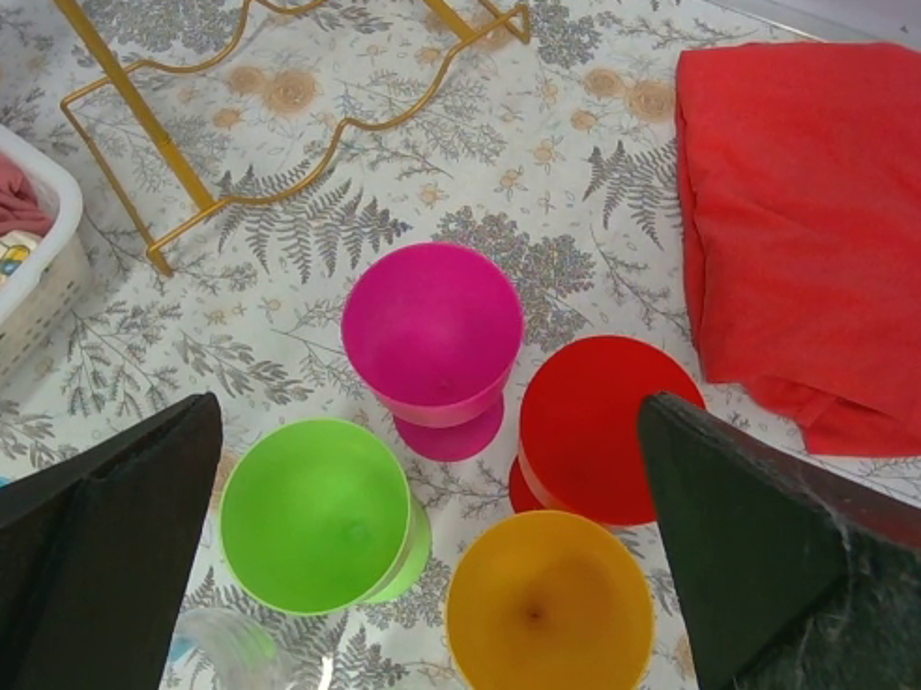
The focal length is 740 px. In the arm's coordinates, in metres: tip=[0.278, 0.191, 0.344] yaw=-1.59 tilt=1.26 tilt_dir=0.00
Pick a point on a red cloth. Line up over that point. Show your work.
Red cloth: pixel (848, 290)
Where the gripper would land: (476, 546)
Error right in the picture ≈ 0.242 m
Error up in the picture ≈ 0.151 m
Picture right, in the arm's axes = (cos(yaw), sin(yaw)) = (cos(-1.59), sin(-1.59)) = (-0.019, -1.000)
Picture up, in the arm's axes = (-sin(yaw), cos(yaw)) = (1.000, -0.019)
Move = error right × picture right + error up × picture up = 0.242 × (-0.019, -1.000) + 0.151 × (1.000, -0.019) = (0.146, -0.245) m
New position = tip + move = (0.278, 0.191) + (0.146, -0.245) = (0.424, -0.054) m
Distance to move = √(0.146² + (-0.245)²) = 0.285 m
Lined up already (within 0.02 m)? 0.285 ≥ 0.02, so no
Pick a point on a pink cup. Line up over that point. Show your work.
Pink cup: pixel (433, 328)
Where the gripper would land: (476, 546)
Error right in the picture ≈ -0.019 m
Error up in the picture ≈ 0.113 m
Picture right, in the arm's axes = (cos(yaw), sin(yaw)) = (cos(-1.59), sin(-1.59)) = (-0.019, -1.000)
Picture up, in the arm's axes = (-sin(yaw), cos(yaw)) = (1.000, -0.019)
Move = error right × picture right + error up × picture up = -0.019 × (-0.019, -1.000) + 0.113 × (1.000, -0.019) = (0.113, 0.017) m
New position = tip + move = (0.278, 0.191) + (0.113, 0.017) = (0.391, 0.208) m
Distance to move = √(0.113² + 0.017²) = 0.114 m
Lined up already (within 0.02 m)? 0.114 ≥ 0.02, so no
